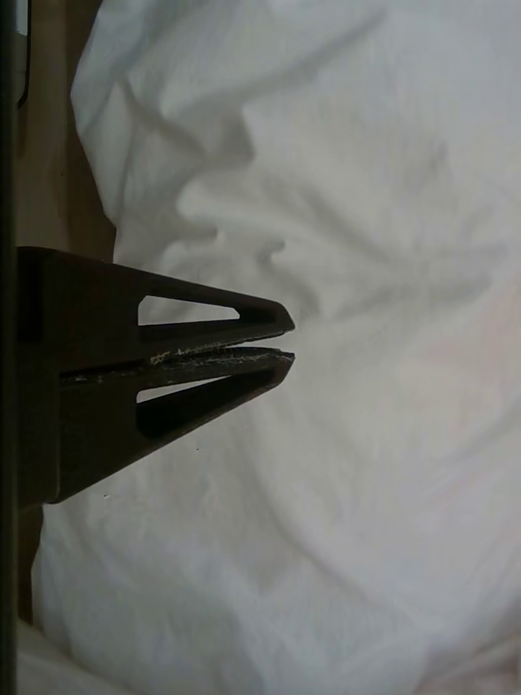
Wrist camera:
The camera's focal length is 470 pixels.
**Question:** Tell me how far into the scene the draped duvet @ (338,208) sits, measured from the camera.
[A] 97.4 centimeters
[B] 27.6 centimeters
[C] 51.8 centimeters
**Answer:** B

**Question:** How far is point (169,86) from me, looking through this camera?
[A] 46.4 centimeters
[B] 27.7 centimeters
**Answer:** B

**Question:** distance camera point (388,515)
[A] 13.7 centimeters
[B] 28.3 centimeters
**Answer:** B

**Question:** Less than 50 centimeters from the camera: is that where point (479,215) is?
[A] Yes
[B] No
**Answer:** A

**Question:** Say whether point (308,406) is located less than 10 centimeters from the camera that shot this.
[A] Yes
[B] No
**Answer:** B

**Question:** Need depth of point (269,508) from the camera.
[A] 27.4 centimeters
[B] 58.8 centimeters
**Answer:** A

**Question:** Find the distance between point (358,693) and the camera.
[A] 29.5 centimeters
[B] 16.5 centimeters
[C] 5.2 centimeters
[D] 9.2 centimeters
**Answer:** A

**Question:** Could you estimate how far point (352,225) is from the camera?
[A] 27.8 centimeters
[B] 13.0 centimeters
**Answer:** A

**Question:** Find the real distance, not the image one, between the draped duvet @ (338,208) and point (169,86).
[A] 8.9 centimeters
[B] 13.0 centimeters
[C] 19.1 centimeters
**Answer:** B

